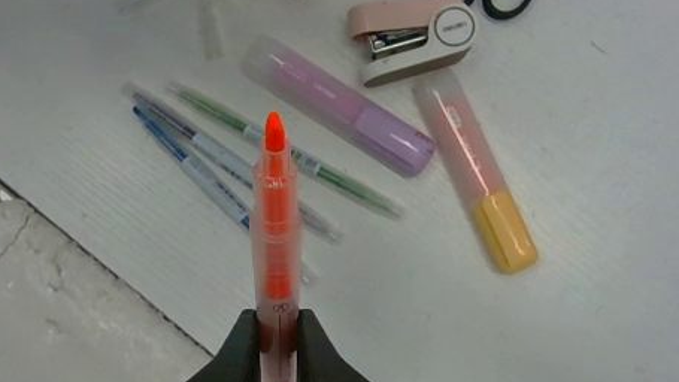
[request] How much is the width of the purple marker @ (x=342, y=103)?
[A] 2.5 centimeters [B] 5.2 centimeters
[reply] A
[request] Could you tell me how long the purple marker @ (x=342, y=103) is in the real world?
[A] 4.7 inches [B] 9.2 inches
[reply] A
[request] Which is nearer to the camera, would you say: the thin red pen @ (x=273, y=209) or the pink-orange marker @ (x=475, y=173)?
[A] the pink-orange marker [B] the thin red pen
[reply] B
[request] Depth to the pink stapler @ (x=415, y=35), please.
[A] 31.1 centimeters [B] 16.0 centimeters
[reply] A
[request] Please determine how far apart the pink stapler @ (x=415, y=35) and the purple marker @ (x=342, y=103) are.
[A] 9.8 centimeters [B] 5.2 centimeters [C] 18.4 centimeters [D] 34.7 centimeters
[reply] B
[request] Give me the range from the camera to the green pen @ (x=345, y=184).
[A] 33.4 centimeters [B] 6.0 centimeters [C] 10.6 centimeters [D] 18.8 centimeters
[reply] A
